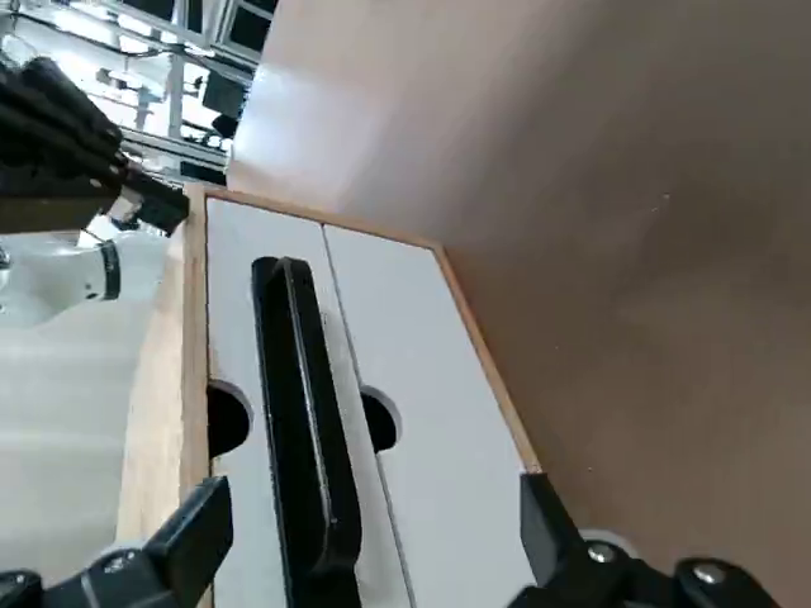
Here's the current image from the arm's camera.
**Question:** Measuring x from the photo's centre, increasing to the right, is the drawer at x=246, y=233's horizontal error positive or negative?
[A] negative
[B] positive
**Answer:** [A] negative

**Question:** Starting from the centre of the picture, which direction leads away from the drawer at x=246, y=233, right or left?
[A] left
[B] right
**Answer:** [B] right

